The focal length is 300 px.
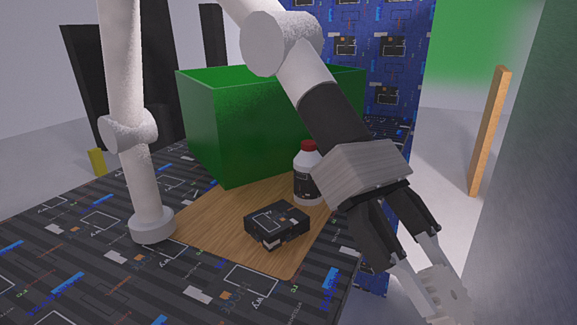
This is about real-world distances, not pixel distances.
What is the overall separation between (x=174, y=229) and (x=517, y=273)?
72.8 cm

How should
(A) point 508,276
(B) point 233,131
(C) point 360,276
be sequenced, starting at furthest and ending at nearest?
(C) point 360,276 > (A) point 508,276 > (B) point 233,131

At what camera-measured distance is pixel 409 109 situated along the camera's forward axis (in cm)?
109.4

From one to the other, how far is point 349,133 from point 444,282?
12.2cm

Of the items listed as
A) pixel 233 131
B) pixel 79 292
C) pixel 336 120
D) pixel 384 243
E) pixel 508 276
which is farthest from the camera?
pixel 508 276

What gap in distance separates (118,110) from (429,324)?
1.528 m

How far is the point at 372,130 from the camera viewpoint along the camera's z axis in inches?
39.00

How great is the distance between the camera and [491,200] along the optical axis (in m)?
1.009

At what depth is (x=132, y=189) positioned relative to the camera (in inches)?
18.42

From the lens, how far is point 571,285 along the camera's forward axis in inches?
17.33

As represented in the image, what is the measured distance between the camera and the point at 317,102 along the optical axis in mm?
242

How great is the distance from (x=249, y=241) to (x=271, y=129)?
0.260 metres

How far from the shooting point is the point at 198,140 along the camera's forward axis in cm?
74.8

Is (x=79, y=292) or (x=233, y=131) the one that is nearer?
(x=79, y=292)

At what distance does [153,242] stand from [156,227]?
0.027 meters

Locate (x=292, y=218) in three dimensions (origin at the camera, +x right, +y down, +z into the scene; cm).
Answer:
(0.6, 9.5, 50.4)

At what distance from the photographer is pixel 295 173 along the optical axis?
1.900 ft

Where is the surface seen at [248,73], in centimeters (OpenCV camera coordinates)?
(-12.1, -26.5, 89.4)

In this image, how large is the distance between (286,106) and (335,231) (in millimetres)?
295

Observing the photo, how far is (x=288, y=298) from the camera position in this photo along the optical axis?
0.397 m

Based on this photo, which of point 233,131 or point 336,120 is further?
point 233,131

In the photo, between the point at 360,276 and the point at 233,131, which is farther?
the point at 360,276

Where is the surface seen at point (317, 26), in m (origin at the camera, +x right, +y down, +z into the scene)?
(0.027, -0.130, 0.286)
